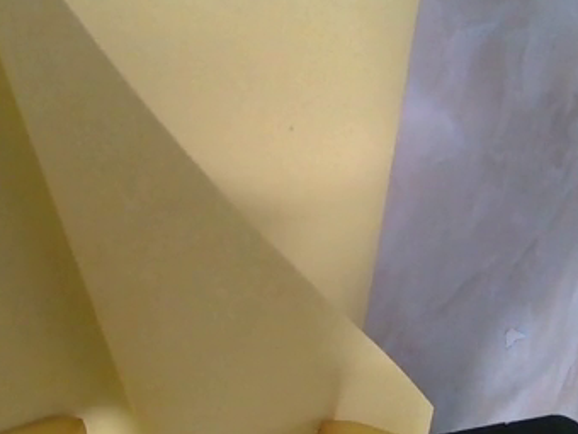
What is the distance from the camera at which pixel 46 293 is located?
0.08 meters

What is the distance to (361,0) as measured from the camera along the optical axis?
0.12 metres

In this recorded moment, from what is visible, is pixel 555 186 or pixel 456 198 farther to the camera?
pixel 555 186

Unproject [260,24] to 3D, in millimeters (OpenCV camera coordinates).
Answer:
(-4, -28, 98)

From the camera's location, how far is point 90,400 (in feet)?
0.30

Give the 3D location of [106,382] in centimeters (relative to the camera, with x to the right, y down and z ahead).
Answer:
(-2.6, 2.3, 9.3)

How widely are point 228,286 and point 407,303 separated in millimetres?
77

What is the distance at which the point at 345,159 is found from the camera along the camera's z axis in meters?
0.12

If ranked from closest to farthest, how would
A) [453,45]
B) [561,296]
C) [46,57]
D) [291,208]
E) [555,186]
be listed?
[46,57]
[291,208]
[453,45]
[555,186]
[561,296]

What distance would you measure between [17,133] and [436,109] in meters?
0.10

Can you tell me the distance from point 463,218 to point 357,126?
0.06 meters

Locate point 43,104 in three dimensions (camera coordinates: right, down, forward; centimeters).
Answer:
(-2.7, -1.3, 7.2)

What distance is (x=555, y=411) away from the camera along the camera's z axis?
27.6 cm

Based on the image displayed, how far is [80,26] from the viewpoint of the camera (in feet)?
0.24

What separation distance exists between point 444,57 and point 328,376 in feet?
0.24

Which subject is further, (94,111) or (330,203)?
(330,203)

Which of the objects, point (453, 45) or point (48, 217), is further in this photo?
point (453, 45)

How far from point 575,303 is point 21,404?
0.734 feet

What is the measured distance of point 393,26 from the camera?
0.410ft

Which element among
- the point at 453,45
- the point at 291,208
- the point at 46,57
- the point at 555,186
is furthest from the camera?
the point at 555,186

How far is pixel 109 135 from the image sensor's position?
77mm

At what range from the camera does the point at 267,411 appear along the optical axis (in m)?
0.10
